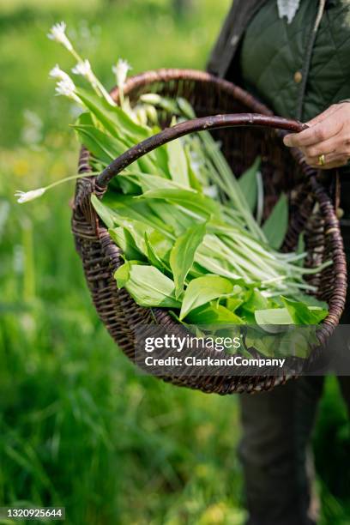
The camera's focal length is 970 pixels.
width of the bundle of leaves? 27 centimetres wide.
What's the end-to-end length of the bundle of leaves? Estimated 45 centimetres.
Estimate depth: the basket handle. I'd say 125 centimetres.
